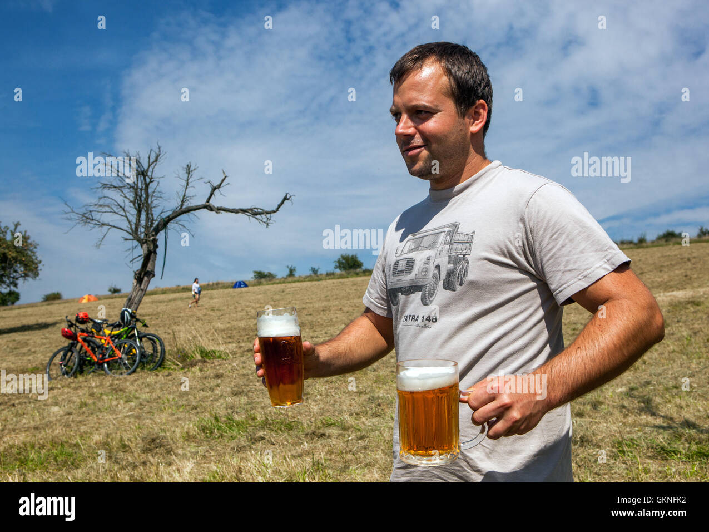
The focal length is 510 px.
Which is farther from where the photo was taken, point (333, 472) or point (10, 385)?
point (10, 385)

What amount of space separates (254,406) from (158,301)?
3575 centimetres

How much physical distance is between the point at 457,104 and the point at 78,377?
10.2m

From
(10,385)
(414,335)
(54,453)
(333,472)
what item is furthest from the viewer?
(10,385)

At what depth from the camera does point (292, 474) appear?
4424 mm

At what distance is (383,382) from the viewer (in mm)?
8010

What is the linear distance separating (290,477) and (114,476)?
5.83 ft

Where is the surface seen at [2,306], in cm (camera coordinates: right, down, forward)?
(-3878, 451, 5588)

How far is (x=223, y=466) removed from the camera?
4.70m

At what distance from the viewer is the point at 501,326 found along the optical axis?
5.48ft

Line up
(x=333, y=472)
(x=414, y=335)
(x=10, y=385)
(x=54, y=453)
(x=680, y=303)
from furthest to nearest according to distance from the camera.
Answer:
1. (x=680, y=303)
2. (x=10, y=385)
3. (x=54, y=453)
4. (x=333, y=472)
5. (x=414, y=335)

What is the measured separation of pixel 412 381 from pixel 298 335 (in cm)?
71

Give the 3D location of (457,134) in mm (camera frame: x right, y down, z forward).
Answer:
(377, -480, 1866)

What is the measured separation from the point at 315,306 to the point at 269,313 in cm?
2119

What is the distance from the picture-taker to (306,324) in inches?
670

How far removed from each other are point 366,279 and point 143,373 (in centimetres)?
2900

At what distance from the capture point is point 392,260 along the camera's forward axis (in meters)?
2.04

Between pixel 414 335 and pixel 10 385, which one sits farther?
pixel 10 385

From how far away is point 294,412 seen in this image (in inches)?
256

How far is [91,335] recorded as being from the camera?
395 inches

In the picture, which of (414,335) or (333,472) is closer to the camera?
(414,335)

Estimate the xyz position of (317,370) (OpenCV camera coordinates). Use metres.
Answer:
(-0.15, 0.43, 2.11)

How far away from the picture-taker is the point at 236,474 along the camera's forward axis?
4.45m
